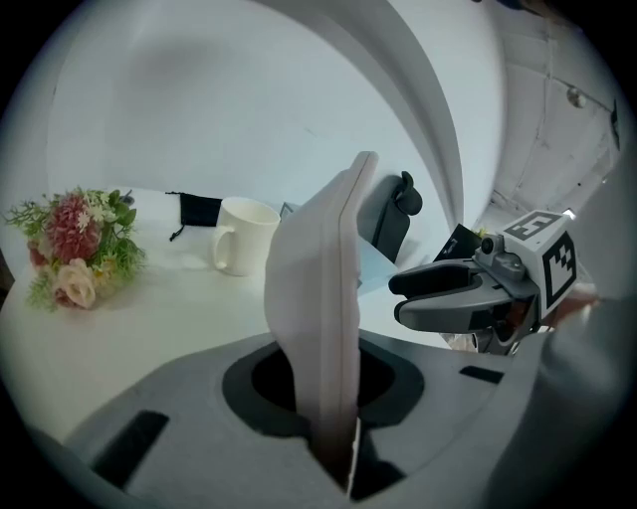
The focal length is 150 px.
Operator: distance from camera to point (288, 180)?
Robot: 46.5 centimetres.
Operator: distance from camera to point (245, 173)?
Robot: 38.5 centimetres.
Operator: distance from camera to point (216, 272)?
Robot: 18.9 centimetres.
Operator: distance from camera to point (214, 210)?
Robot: 31.2 centimetres.
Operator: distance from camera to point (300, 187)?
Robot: 50.1 centimetres.
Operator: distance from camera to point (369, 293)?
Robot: 33.7 centimetres.
